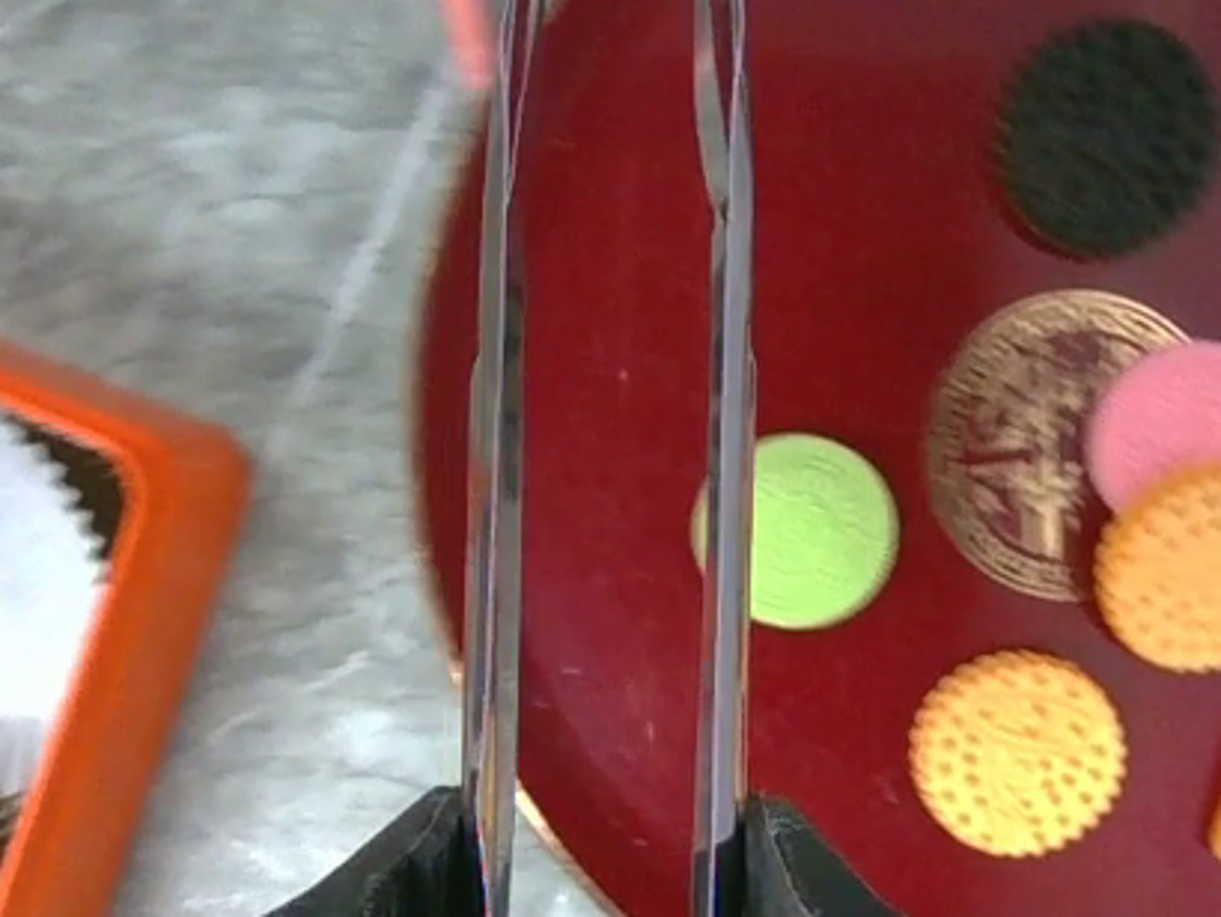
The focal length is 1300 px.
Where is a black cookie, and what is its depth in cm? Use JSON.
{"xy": [1106, 117], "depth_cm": 28.2}
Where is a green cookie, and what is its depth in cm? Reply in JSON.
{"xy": [826, 519], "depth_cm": 29.5}
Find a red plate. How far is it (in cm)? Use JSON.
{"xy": [894, 28], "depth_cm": 28.6}
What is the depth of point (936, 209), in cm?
29.2
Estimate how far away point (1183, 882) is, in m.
0.320
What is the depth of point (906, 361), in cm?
29.8
